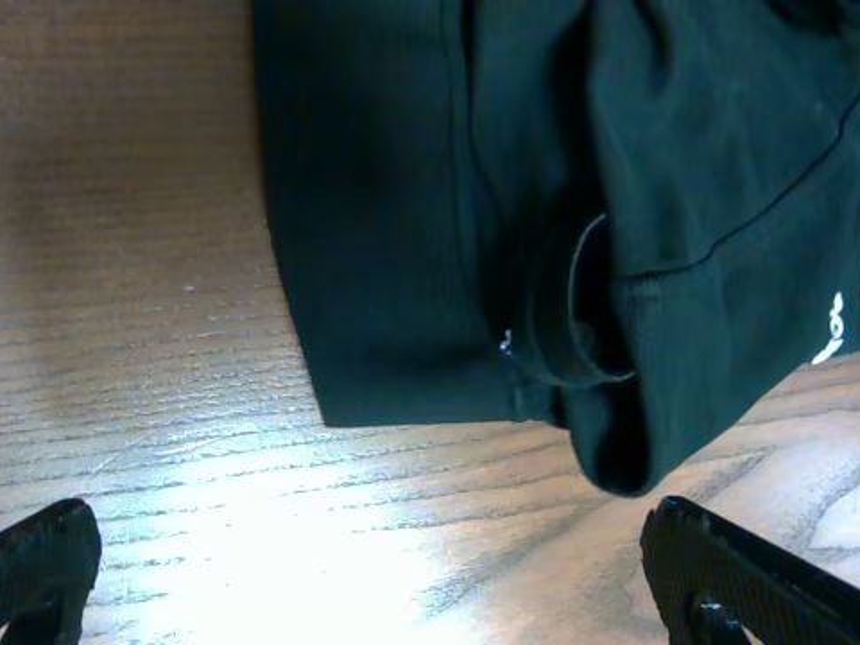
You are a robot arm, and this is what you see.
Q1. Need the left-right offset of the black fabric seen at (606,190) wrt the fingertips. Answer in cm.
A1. 7.6 centimetres to the right

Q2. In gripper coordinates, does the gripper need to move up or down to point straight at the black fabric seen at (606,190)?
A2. up

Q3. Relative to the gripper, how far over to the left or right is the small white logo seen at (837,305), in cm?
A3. 18.0 centimetres to the right

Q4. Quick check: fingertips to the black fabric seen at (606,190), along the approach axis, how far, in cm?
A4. about 11.8 centimetres

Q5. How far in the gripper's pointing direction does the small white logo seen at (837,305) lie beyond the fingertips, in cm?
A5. about 13.3 centimetres

